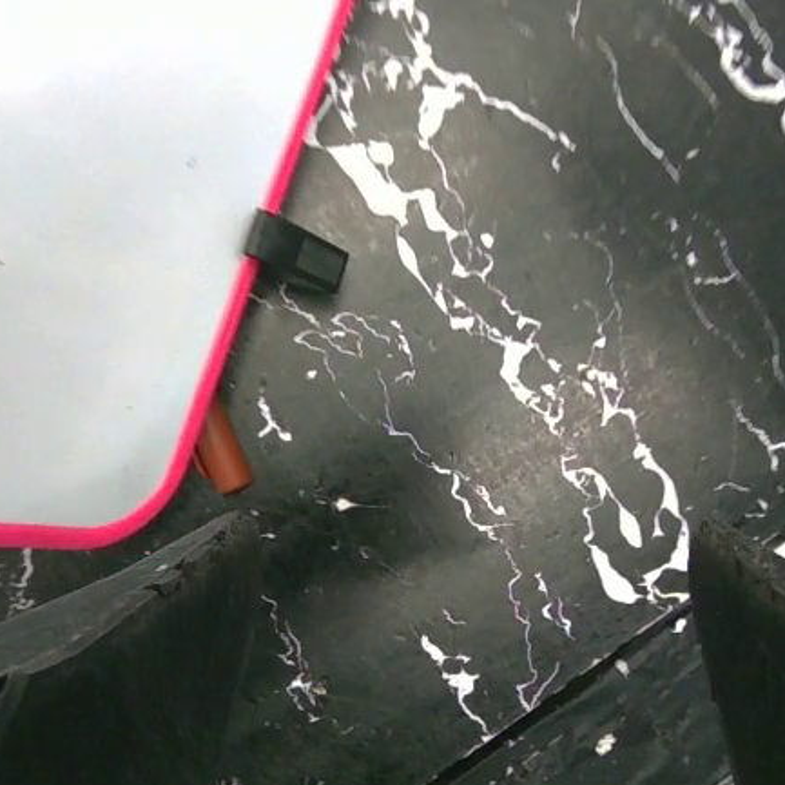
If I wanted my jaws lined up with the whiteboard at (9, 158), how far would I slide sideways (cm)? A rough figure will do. left by 9 cm
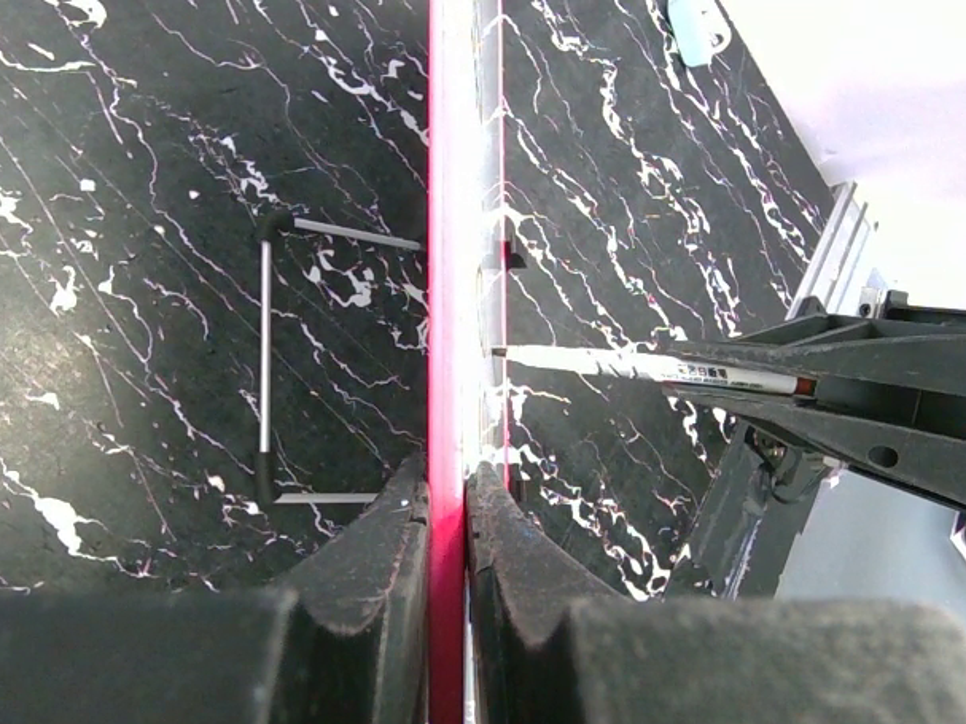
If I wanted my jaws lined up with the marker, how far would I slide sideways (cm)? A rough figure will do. right by 5 cm
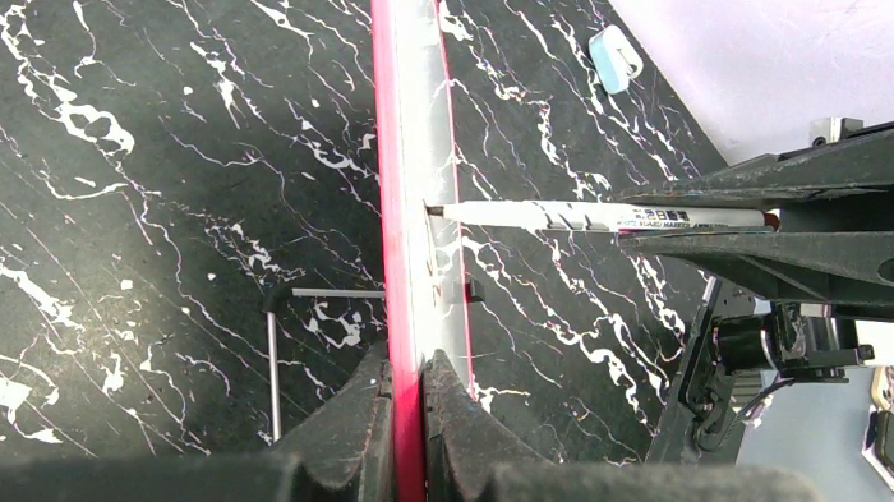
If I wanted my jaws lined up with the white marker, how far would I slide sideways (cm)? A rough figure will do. right by 4 cm
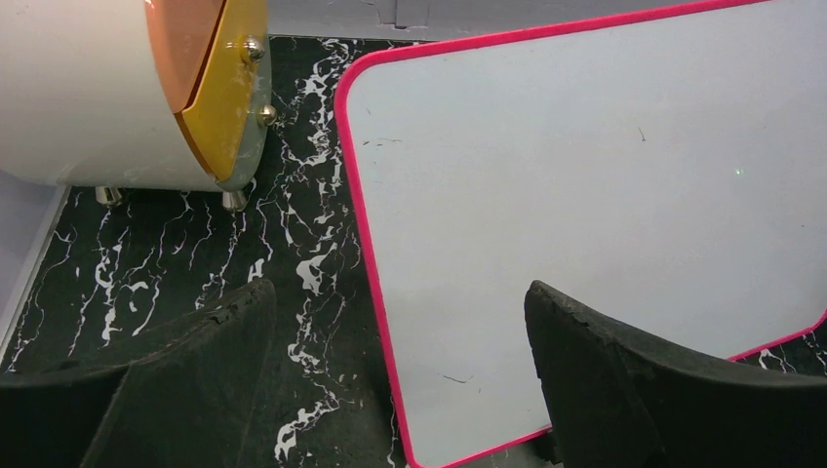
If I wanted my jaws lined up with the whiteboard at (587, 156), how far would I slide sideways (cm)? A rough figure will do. right by 11 cm
